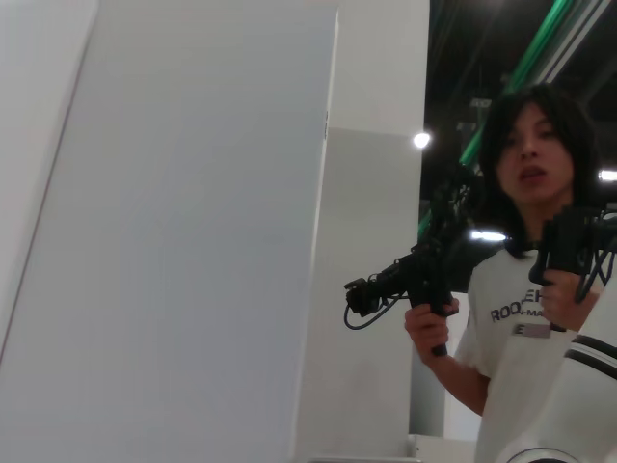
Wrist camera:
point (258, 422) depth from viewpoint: 75.9 cm
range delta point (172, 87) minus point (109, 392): 13.7 cm
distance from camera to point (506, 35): 433.7 cm
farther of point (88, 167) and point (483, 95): Point (483, 95)
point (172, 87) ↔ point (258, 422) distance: 50.8 cm
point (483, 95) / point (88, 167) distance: 474.3 cm
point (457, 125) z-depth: 562.4 cm
